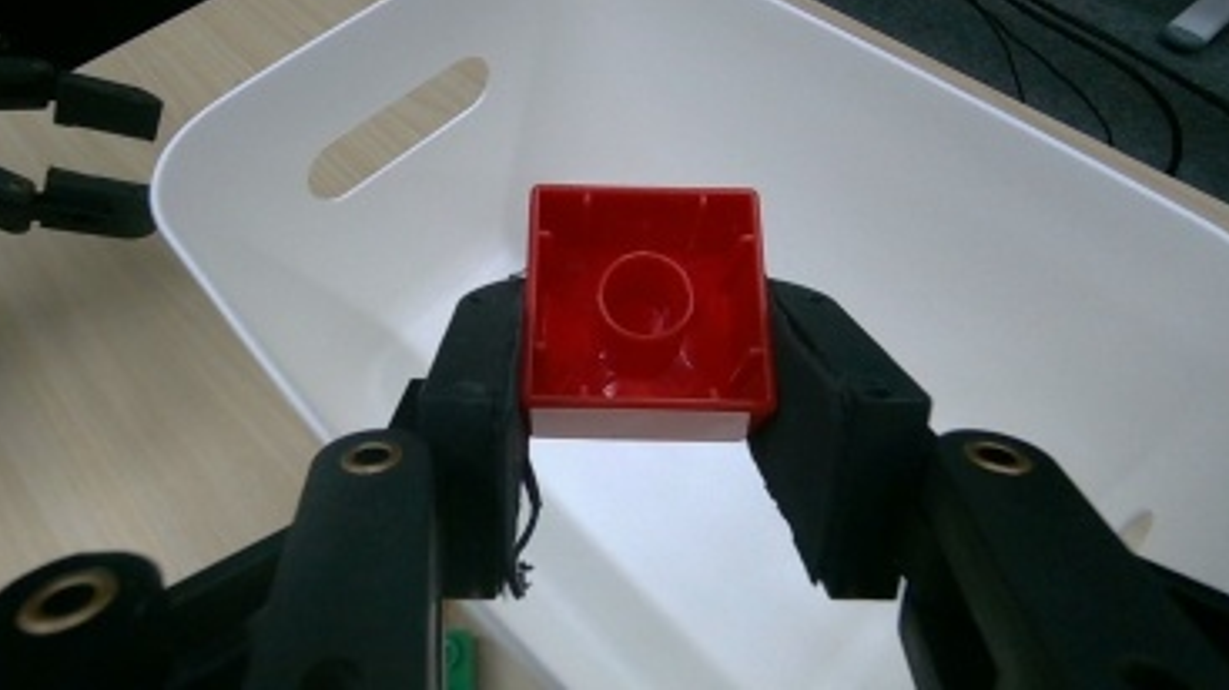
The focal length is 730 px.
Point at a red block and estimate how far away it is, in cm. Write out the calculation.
Location: (647, 356)
Endpoints: (648, 436), (653, 188)
Size in pixels = √((653 - 648)² + (436 - 188)²) = 248 px
Physical size ≈ 3.3 cm
Depth = focal length × physical size / size in pixels = 730 × 3.3 / 248 = 9.7 cm
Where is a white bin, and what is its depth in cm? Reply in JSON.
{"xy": [1076, 313], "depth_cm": 21.2}
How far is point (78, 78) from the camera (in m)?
0.311
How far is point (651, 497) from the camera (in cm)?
28.8
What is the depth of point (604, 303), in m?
0.094
